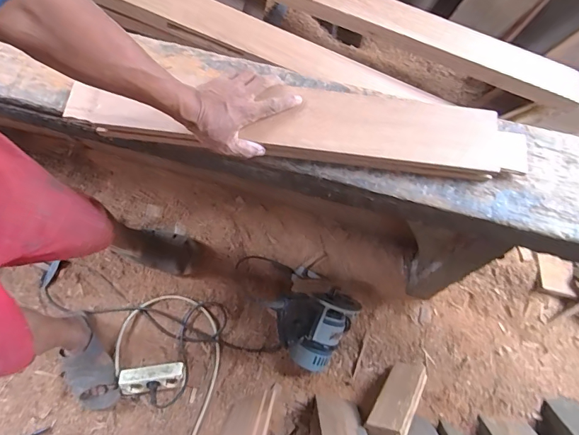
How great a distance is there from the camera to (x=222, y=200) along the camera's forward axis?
119.2 cm

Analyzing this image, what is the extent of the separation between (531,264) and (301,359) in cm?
63.9

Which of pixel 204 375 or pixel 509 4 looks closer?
pixel 509 4

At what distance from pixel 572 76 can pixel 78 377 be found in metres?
1.389

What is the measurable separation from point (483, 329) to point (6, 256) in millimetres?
1091

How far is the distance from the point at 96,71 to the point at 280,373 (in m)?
0.876

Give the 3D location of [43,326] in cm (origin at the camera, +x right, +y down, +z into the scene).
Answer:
(-53.8, 23.9, 88.0)

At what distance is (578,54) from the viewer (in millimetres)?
916

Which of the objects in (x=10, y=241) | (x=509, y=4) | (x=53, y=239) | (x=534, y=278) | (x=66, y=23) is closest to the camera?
(x=66, y=23)

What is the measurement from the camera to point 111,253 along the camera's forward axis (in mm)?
1172

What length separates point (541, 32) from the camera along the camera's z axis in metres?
0.923

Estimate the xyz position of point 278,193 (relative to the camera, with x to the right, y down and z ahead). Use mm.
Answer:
(-32, -68, 1157)

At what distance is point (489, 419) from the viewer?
986 mm

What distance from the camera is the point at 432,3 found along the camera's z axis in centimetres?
104.5

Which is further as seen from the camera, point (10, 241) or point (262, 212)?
point (262, 212)

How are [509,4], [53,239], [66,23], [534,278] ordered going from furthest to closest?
[534,278] > [509,4] > [53,239] > [66,23]

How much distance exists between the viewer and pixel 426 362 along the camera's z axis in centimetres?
108.0

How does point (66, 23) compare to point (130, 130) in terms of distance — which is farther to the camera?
point (130, 130)

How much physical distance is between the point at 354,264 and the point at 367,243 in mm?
72

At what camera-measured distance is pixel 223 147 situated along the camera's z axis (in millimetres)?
570

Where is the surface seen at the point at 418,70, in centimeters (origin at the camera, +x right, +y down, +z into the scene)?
(34.1, -38.7, 106.1)

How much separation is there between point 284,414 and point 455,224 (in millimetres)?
671

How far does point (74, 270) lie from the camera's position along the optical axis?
1.159 meters
